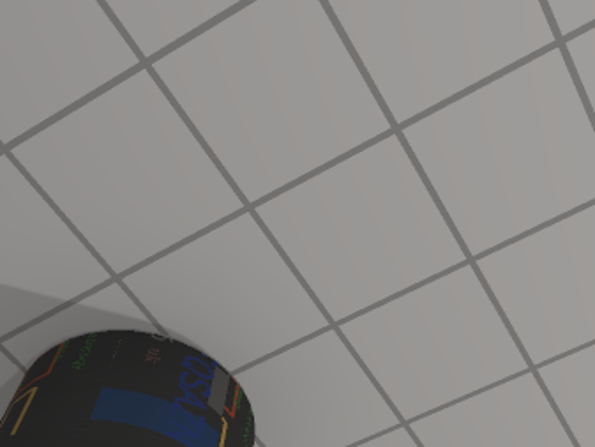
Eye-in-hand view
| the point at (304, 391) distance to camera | 0.253 meters. |
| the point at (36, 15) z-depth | 0.202 meters. |
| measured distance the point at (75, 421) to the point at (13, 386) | 0.062 meters. |
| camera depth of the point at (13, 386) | 0.257 meters. |
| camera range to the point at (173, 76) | 0.207 meters. |
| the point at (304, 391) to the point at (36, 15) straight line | 0.130 meters. |
